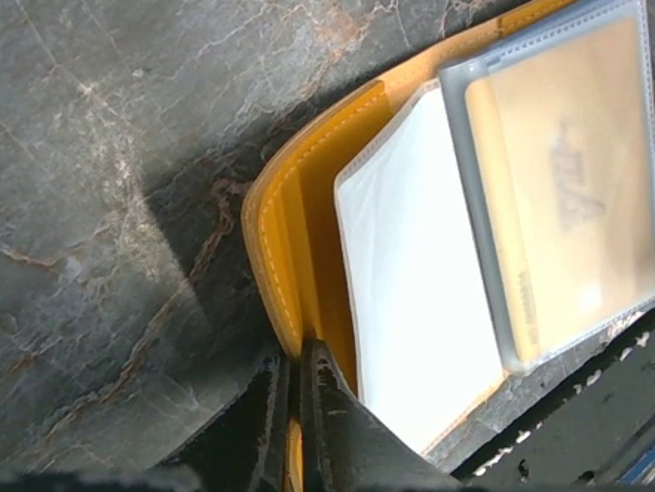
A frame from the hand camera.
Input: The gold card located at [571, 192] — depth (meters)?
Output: Roughly 0.18 m from the viewpoint.
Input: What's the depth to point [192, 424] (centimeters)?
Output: It's 14 cm away.
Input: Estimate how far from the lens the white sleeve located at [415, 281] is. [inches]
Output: 6 in, roughly.
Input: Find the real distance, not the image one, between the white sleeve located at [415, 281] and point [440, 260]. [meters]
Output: Roughly 0.01 m in a straight line.
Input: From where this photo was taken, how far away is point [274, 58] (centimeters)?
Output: About 14 cm.
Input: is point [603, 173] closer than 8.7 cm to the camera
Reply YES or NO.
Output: NO
